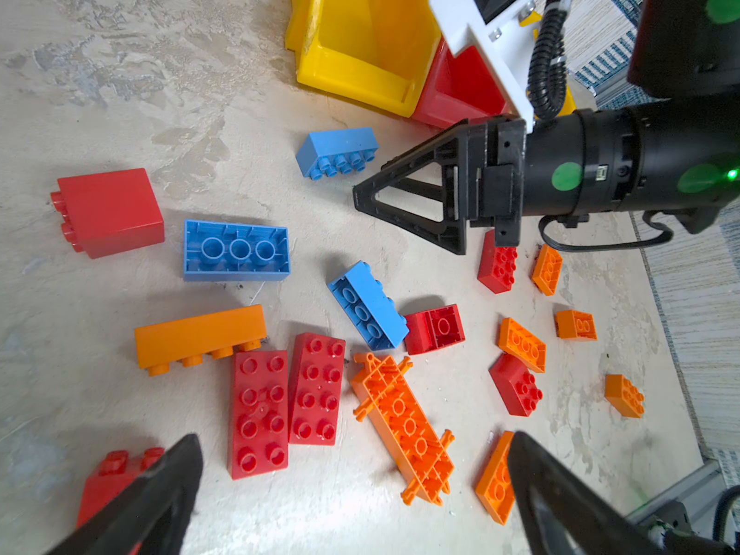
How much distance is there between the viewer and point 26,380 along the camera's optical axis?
14.4 centimetres

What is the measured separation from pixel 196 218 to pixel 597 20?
0.79 metres

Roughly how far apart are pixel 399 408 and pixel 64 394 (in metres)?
0.20

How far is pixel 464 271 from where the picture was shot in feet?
1.10

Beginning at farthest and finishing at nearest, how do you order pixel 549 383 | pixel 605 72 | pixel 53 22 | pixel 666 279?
pixel 605 72
pixel 666 279
pixel 549 383
pixel 53 22

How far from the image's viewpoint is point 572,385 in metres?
0.39

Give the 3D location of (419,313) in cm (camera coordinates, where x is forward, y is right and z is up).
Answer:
(26.2, 4.0, -2.8)

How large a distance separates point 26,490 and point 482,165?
10.44 inches

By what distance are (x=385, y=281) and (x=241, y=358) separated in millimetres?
136

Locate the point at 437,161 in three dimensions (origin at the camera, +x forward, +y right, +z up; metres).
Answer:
(0.177, 0.038, 0.062)

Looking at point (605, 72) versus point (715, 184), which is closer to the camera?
point (715, 184)

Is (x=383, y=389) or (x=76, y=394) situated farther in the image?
(x=383, y=389)

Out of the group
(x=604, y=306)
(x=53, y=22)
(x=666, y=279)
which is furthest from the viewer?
(x=666, y=279)

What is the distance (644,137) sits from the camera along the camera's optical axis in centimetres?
16.9

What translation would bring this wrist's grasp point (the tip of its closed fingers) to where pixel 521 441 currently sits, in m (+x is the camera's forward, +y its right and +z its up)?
(0.009, 0.053, -0.002)

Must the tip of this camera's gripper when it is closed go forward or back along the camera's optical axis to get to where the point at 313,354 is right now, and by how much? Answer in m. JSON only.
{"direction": "forward", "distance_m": 0.110}

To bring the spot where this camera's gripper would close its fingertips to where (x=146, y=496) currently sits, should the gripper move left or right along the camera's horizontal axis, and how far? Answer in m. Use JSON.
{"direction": "left", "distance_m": 0.045}

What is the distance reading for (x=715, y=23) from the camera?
136mm

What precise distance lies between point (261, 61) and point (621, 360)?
0.58 meters

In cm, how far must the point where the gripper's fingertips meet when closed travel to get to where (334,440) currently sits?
11.6

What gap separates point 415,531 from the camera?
236 millimetres

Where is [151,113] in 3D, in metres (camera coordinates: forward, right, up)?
(0.202, -0.149, 0.105)

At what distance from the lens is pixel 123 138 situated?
0.19 meters

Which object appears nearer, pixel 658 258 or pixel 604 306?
pixel 604 306

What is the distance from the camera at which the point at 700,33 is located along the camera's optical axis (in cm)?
14.1

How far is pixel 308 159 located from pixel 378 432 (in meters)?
0.20

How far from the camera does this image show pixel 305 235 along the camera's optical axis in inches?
9.59
